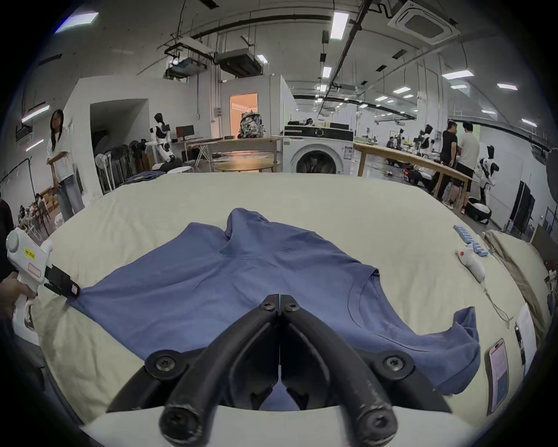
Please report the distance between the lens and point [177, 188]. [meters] 0.686 m
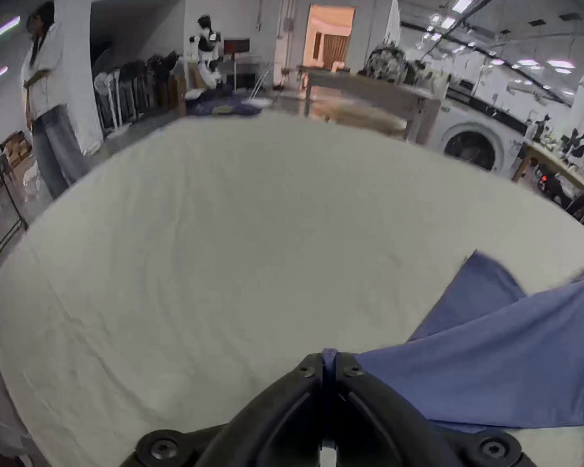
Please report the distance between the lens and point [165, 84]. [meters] 3.251 m
